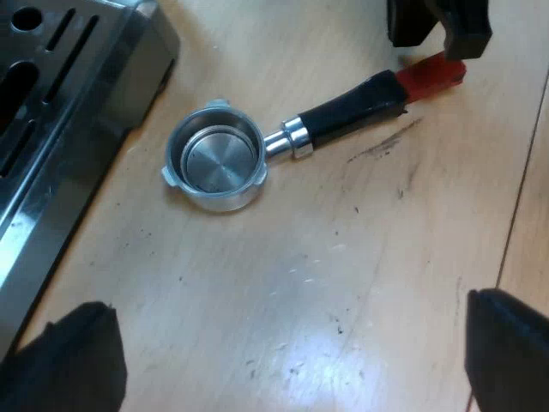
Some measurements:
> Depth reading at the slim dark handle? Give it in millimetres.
Roughly 337mm from the viewpoint.
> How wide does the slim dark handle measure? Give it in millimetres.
25mm, roughly.
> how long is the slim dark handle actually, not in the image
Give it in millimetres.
I'd say 70mm.
